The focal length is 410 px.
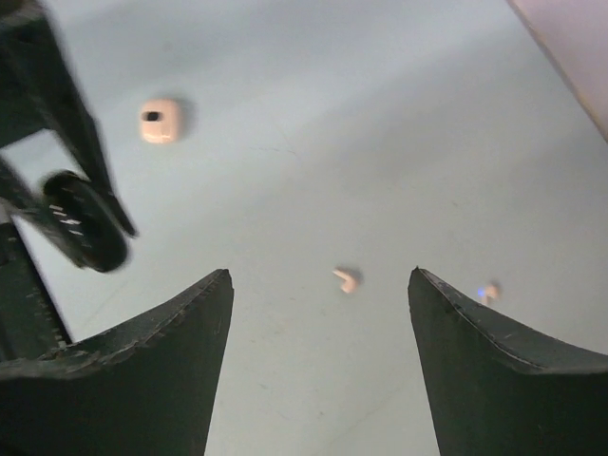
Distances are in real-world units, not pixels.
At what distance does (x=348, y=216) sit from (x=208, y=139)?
19.1 cm

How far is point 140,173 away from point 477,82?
45.4 cm

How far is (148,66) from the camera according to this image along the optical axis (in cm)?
50.8

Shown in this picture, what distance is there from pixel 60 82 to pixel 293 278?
325 mm

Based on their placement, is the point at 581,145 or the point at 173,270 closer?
the point at 173,270

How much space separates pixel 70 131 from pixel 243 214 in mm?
289

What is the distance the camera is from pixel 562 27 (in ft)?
1.786

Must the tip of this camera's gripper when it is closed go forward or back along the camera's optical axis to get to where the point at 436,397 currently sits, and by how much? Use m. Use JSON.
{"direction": "back", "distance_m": 0.035}

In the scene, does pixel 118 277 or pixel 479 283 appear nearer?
pixel 118 277

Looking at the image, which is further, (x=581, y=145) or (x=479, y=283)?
(x=581, y=145)

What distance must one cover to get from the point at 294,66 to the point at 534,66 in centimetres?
34.4

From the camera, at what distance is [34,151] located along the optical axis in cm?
47.3

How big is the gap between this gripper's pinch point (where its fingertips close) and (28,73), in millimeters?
144

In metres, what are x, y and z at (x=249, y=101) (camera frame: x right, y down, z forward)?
(-0.067, -0.157, 0.510)

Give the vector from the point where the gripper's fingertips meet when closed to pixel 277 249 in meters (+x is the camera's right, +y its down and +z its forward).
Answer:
(-0.036, 0.007, 0.324)

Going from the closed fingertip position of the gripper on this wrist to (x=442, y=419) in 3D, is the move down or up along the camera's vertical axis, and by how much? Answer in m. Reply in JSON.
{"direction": "down", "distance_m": 0.035}

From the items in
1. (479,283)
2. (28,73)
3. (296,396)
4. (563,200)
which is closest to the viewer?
(28,73)

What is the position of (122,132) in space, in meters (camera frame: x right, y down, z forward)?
(-0.212, -0.112, 0.486)

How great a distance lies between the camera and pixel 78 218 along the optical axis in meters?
0.192

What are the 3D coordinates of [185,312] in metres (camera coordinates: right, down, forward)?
(-0.029, 0.021, 0.101)

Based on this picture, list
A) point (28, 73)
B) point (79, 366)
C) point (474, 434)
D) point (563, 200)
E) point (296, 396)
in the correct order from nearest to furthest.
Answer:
point (79, 366)
point (474, 434)
point (28, 73)
point (296, 396)
point (563, 200)

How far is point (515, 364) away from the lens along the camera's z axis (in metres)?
0.067

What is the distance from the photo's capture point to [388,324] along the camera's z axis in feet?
1.525

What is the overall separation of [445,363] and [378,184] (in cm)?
40.9

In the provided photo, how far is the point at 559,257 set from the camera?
19.77 inches

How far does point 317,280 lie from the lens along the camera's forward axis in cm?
46.9

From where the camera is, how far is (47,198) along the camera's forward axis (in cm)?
19.2
